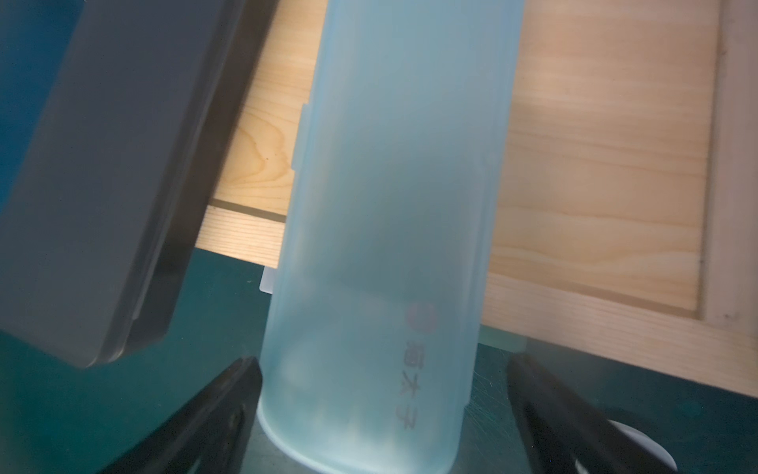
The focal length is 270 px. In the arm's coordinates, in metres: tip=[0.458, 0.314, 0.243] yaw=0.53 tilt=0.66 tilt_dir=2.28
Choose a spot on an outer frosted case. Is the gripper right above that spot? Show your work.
Outer frosted case: pixel (372, 330)
Going straight down, the gripper lands at: (380, 377)
Error right in the picture ~ -0.002 m
Error up in the picture ~ 0.016 m
Picture right, in the arm's axes = (cos(yaw), sin(yaw)) = (cos(0.53), sin(0.53)) = (0.863, 0.506)
Picture up, in the arm's axes = (-sin(yaw), cos(yaw)) = (-0.506, 0.863)
Move = error right * picture right + error up * picture up = -0.002 * (0.863, 0.506) + 0.016 * (-0.506, 0.863) = (-0.010, 0.013) m
New position = tip + move = (0.458, 0.314) + (-0.010, 0.013) = (0.448, 0.327) m
Length of the move = sqrt((-0.010)**2 + 0.013**2) = 0.016 m
Lined up (within 0.02 m)? 0.016 < 0.02, so yes
